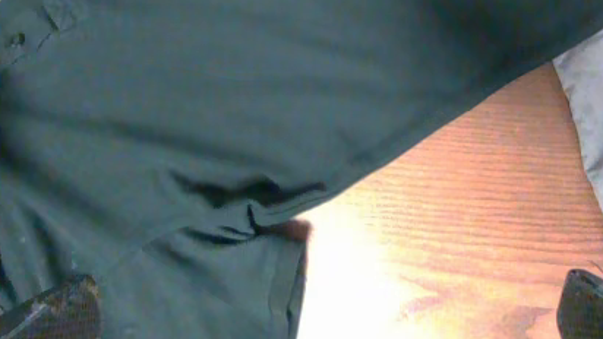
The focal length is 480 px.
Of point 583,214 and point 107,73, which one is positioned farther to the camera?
point 107,73

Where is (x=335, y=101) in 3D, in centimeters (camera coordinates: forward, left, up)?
(34.5, -2.6, 5.0)

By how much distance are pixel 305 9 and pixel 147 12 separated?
120 millimetres

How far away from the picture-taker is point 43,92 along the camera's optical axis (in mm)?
361

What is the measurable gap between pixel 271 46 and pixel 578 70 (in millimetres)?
223

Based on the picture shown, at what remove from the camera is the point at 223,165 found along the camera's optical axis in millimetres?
350

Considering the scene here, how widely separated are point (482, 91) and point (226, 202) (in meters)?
0.203

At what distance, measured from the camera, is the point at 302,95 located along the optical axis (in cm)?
34.7

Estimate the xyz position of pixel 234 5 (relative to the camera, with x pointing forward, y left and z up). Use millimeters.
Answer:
(352, 50, 124)

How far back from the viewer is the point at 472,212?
337 millimetres

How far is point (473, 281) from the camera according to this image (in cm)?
33.6

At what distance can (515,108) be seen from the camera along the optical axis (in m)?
0.336

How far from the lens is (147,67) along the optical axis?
0.356 meters

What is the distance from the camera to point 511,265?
0.334m

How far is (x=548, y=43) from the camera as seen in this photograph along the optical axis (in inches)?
12.82

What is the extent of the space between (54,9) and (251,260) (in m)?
0.241

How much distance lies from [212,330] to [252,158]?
0.126 meters

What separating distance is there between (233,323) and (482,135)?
0.734 ft

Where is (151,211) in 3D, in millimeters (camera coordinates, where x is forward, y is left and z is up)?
(351, 108, -30)
